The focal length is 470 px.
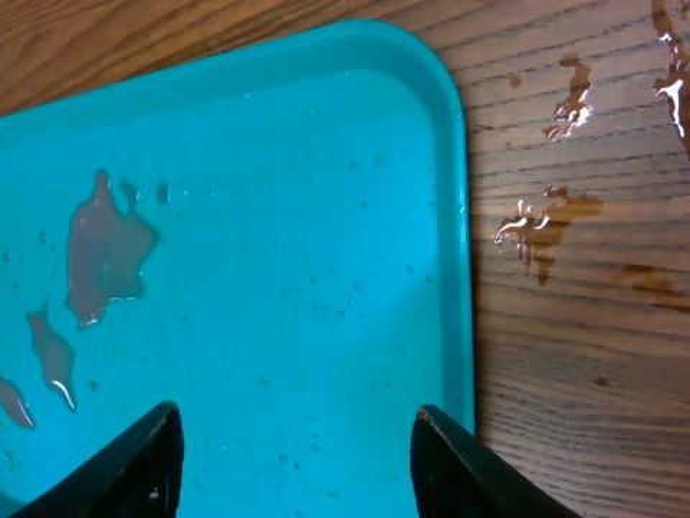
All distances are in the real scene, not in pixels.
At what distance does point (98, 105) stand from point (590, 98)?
0.238 m

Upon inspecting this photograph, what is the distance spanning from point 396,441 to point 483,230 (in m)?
0.098

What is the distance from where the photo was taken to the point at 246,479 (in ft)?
0.798

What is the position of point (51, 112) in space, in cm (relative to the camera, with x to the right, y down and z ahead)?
(-17.8, -8.9, 26.3)

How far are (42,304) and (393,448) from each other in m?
0.253

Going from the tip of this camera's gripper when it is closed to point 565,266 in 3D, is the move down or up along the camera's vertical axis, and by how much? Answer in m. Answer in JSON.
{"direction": "up", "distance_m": 0.032}

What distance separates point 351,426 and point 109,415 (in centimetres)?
16.9

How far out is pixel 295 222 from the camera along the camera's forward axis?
21.6cm

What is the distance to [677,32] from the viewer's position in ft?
0.518

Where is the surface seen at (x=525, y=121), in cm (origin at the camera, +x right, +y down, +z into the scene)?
(6.5, -5.0, 17.7)

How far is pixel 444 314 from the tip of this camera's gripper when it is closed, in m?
0.110

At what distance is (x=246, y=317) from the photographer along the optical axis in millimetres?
232

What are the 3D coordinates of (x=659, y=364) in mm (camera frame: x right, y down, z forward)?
(105, 36, 169)

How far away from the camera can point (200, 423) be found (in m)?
0.252

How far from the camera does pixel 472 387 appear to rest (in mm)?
186

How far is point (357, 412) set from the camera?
8.40 inches

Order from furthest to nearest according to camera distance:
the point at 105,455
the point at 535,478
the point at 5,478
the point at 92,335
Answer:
the point at 5,478 → the point at 92,335 → the point at 535,478 → the point at 105,455

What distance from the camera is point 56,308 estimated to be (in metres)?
0.295

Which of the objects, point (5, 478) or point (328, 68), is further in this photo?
point (5, 478)

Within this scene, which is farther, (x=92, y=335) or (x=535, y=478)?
(x=92, y=335)

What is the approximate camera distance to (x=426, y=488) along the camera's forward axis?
0.287 feet

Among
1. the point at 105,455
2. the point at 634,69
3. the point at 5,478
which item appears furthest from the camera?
the point at 5,478

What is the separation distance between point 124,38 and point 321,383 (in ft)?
0.717

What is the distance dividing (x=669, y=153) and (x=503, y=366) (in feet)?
0.300

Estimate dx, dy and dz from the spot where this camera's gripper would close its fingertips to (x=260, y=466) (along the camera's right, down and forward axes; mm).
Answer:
(-33, 73, 144)

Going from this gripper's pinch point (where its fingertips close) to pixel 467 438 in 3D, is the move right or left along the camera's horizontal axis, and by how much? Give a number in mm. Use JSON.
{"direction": "right", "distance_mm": 31}
